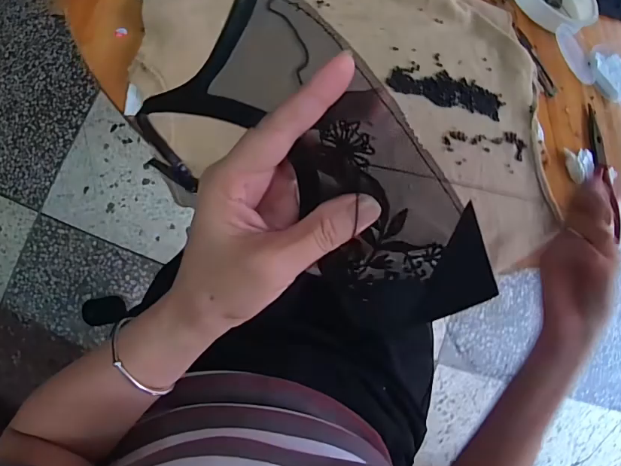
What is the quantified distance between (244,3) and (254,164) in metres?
0.083

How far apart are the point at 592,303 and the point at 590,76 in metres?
0.381

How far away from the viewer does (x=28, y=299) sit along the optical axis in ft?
3.212

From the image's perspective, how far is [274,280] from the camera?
205mm

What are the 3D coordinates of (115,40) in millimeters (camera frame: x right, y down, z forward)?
(-195, -200, 417)

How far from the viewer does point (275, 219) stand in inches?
9.49

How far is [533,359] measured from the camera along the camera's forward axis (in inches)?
13.06

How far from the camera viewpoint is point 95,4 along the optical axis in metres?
0.421

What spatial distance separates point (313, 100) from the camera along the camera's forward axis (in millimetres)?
193

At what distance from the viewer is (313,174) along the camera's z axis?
224 mm

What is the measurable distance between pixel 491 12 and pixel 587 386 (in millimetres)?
1202

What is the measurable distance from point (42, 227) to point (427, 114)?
0.983m

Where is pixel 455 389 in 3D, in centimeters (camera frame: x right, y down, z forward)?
(39.8, 41.0, 113.8)

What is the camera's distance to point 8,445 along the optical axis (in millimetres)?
259

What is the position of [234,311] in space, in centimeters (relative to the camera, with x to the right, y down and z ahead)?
(-3.5, 3.8, 21.6)

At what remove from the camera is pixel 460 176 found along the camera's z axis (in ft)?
1.476
